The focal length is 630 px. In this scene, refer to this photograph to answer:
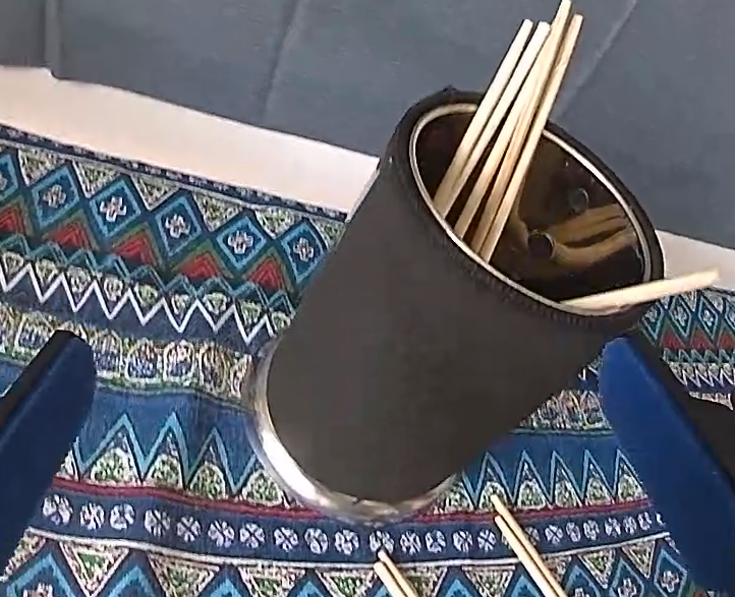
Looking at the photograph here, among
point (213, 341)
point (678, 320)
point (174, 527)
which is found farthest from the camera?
point (678, 320)

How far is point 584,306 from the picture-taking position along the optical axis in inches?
7.24

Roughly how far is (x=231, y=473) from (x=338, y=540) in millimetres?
57

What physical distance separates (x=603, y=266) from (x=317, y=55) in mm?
228

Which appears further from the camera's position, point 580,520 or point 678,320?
point 678,320

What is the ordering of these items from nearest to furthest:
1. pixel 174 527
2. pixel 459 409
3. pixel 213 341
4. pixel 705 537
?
1. pixel 705 537
2. pixel 459 409
3. pixel 174 527
4. pixel 213 341

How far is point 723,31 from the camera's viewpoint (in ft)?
1.186

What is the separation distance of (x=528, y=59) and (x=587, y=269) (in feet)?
0.284

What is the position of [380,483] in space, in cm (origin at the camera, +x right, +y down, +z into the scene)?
(0.6, 8.1, 26.6)

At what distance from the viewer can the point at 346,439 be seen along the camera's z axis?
0.248m

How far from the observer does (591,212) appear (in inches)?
9.50

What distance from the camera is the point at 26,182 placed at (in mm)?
310

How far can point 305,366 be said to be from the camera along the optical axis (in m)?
0.249

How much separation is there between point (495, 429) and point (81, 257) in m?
0.217

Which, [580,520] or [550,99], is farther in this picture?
[580,520]

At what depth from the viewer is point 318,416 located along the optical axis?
0.252m

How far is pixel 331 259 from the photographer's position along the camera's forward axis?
0.233 metres

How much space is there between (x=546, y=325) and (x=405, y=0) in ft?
0.804

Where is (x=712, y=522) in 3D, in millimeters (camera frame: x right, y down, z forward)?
(48, 34, 76)

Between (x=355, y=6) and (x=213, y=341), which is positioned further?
(x=355, y=6)

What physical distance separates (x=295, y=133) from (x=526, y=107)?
225 millimetres

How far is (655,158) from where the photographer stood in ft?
1.504

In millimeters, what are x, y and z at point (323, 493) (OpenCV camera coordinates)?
(-19, 91, 279)
